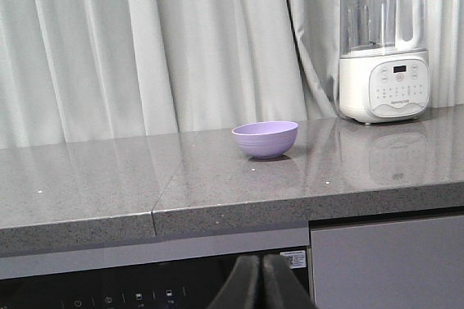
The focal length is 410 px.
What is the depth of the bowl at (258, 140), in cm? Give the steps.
Real span ≈ 11.9 cm
Edge pixels: (234, 140), (295, 140)
Span in pixels = 295 − 234 = 61 px
Depth = focal length × real span / span in pixels = 410 × 11.9 / 61 = 80.0 cm
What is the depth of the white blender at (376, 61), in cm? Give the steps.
Real span ≈ 21.3 cm
Edge pixels: (339, 61), (427, 61)
Span in pixels = 427 − 339 = 88 px
Depth = focal length × real span / span in pixels = 410 × 21.3 / 88 = 99.2 cm
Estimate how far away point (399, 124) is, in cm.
102.6
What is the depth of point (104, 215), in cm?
60.3
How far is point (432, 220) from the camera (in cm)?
62.9
